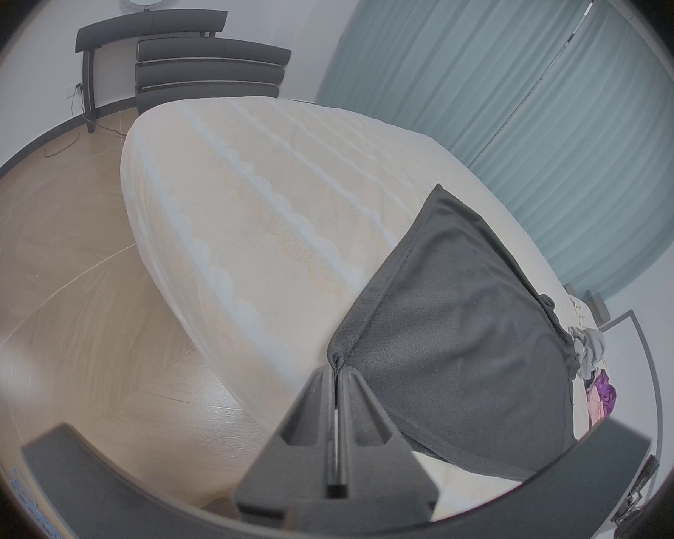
Could you estimate how far pixel (407,370) is from the camera (centimetres)? Answer: 12.0
how far away is pixel (376,144) from the camera in this shot
Answer in centimetres. Answer: 37.9
So how far away from us is pixel (448,353) in this picture (centimetres)? Answer: 14.1
Let me check the distance from pixel (376,144) to pixel (407,370). Answer in centimetres. Answer: 43.0
Nearer to camera: pixel (465,348), or pixel (182,423)? Answer: pixel (465,348)
How far into the scene is pixel (258,176), counting from the camera (centimetres)? Answer: 16.9
Calculate the distance from pixel (499,396) to pixel (465,348). Answer in centimetres. Answer: 7.2
